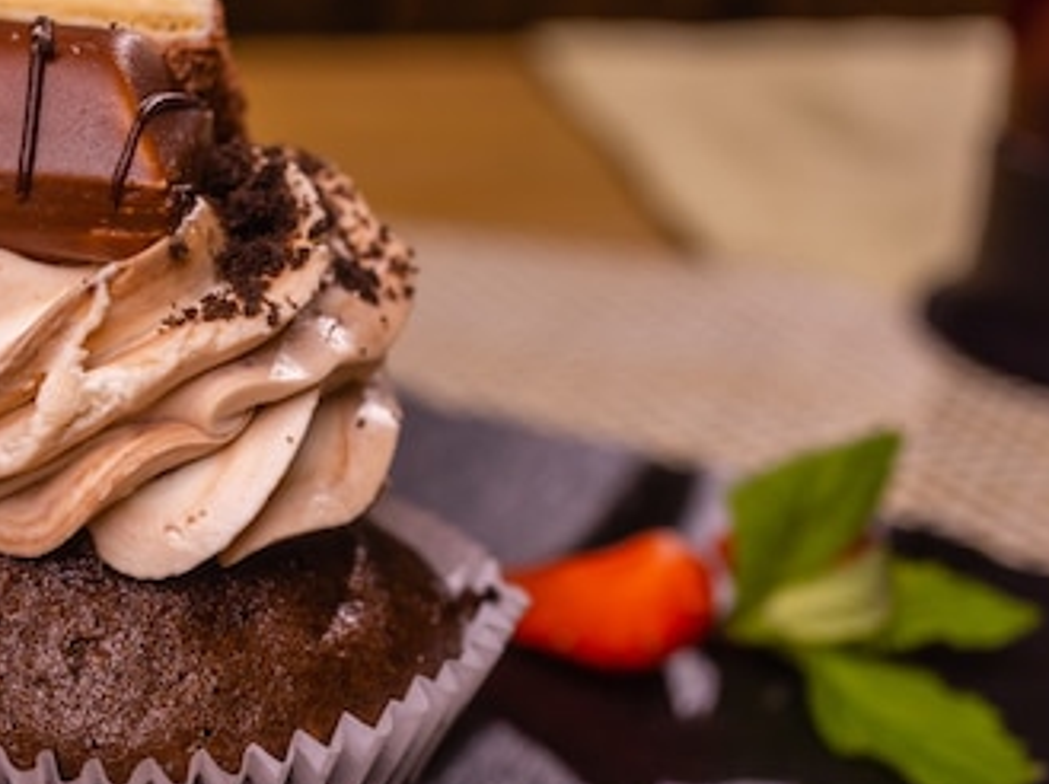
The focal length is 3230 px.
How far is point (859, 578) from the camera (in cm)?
39.2
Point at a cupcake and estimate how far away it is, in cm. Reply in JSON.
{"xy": [97, 527], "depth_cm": 32.4}
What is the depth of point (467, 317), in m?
0.538
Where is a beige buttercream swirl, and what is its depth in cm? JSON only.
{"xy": [113, 390], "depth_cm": 31.3}
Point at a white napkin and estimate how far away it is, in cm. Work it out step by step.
Location: (798, 135)
Edges: (543, 78), (986, 167)
Size in pixels = √((986 - 543)² + (167 - 78)²) = 452 px
True size ≈ 9.1 cm
Depth = focal length · true size / size in pixels = 3230 · 9.1 / 452 = 65.0 cm
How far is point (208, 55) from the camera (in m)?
0.327
